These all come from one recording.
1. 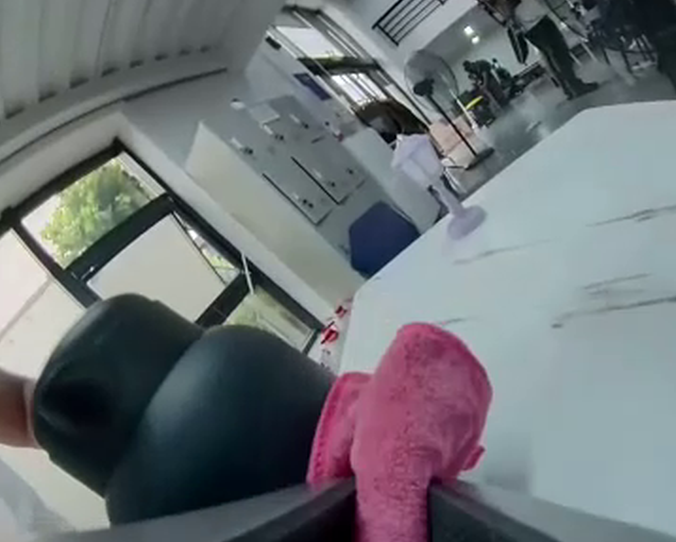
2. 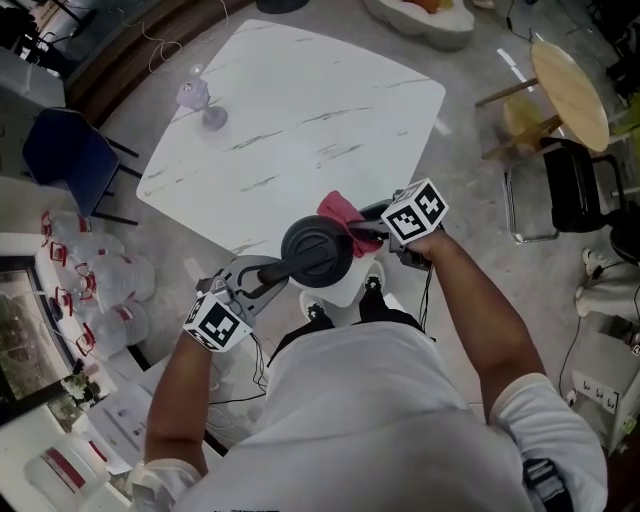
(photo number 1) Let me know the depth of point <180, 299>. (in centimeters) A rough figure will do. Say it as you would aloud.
One hundred ninety-nine centimetres.
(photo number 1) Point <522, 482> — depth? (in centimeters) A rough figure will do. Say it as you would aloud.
Eleven centimetres.
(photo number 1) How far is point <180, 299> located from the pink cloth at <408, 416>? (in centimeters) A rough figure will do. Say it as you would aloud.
Two hundred twenty-four centimetres.
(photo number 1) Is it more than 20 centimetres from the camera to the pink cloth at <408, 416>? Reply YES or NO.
NO.
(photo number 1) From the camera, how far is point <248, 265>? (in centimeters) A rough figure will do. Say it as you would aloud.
Two hundred sixteen centimetres.
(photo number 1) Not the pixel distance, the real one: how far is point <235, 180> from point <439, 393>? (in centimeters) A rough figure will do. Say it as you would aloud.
One hundred eighty-six centimetres.
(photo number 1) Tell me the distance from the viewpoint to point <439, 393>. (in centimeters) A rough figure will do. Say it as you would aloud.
Nine centimetres.
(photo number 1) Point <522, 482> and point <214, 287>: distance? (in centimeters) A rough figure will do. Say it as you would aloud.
Two hundred thirty-four centimetres.
